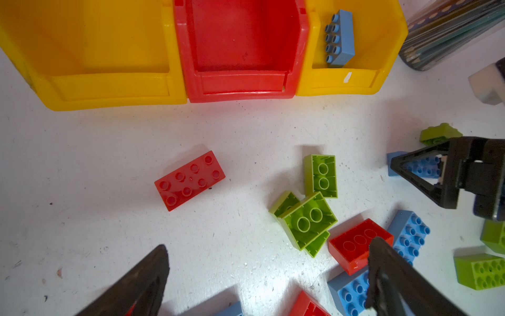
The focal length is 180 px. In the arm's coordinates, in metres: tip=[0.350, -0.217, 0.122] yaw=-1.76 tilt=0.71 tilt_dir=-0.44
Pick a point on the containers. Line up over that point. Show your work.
Containers: at (240, 87)
Spot straight below the gripper: (231, 226)
Error right in the image ≈ 0.002 m
Error up in the image ≈ 0.137 m
Image right, in the arm's axes = (cos(yaw), sin(yaw)) = (cos(-1.76), sin(-1.76)) = (-0.188, -0.982)
Image up, in the arm's axes = (-sin(yaw), cos(yaw)) = (0.982, -0.188)
Move = error right × image right + error up × image up = 0.002 × (-0.188, -0.982) + 0.137 × (0.982, -0.188) = (0.134, -0.028) m
New position = tip + move = (0.350, -0.217) + (0.134, -0.028) = (0.484, -0.245) m
Length of the move = √(0.134² + (-0.028)²) = 0.137 m
Lined up before the move (within 0.02 m)? 0.137 ≥ 0.02, so no
